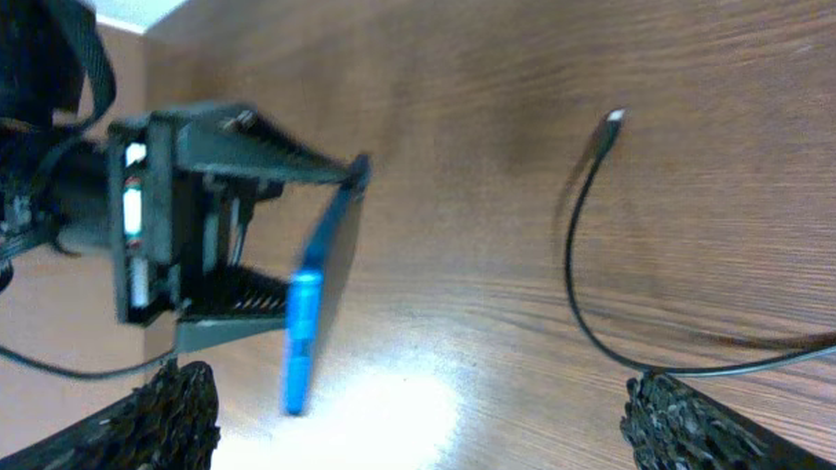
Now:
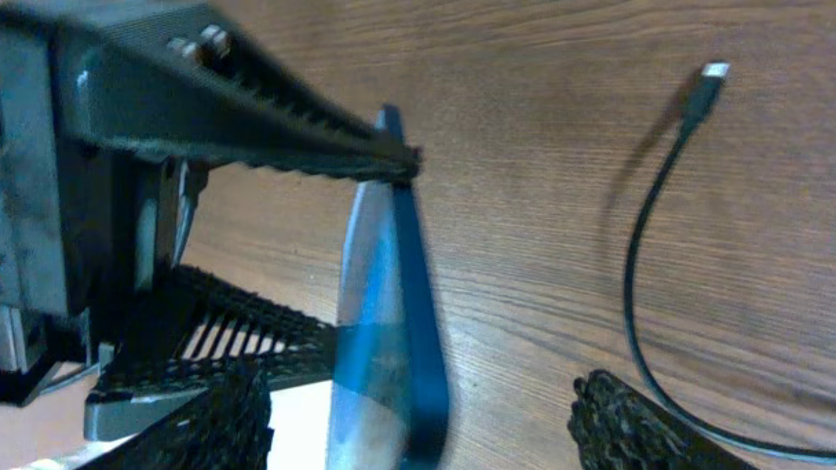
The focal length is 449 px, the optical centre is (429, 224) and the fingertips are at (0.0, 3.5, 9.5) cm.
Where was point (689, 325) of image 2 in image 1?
[618, 296]
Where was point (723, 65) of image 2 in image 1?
[619, 112]
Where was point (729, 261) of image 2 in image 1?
[638, 246]
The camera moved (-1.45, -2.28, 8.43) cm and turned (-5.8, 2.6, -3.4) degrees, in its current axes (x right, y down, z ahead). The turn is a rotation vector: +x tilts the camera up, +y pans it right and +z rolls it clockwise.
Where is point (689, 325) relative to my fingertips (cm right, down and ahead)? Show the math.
Same point in image 1: (618, 296)
Lens distortion: small
Corrected for the turn = (618, 296) rotated by (5.8, -2.6, 3.4) degrees = (589, 259)
Shift in x = 589 - 689 = -100 px
Pixels from centre = 589 - 429 = 160 px
Depth = (focal length × move right - pixels from centre × move ahead) / shift = (449 × (-1.45) - 160 × 8.43) / (-100) = (-651.05 - 1348.8) / (-100) = -1999.85 / (-100) = 20.0 cm
Right of the camera ≈ 11.7 cm
Down from the camera ≈ 4.6 cm
Offset = (right, down, depth) - fingertips = (11.7, 4.6, 20.0) - (0.0, 3.5, 9.5) = (11.7, 1.1, 10.5) cm
If I closed now, would that point be between the fingertips? no
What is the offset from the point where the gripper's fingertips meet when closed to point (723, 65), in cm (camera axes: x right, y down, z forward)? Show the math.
Same point in image 1: (619, 112)
Lens distortion: small
Corrected for the turn = (619, 112) rotated by (5.8, -2.6, 3.4) degrees = (608, 76)
Shift in x = 608 - 723 = -115 px
Pixels from centre = 608 - 429 = 179 px
Depth = (focal length × move right - pixels from centre × move ahead) / shift = (449 × (-1.45) - 179 × 8.43) / (-115) = (-651.05 - 1508.97) / (-115) = -2160.02 / (-115) = 18.8 cm
Right of the camera ≈ 12.5 cm
Down from the camera ≈ -6.7 cm
Offset = (right, down, depth) - fingertips = (12.5, -6.7, 18.8) - (0.0, 3.5, 9.5) = (12.5, -10.2, 9.3) cm
If I closed now, would that point be between the fingertips? no
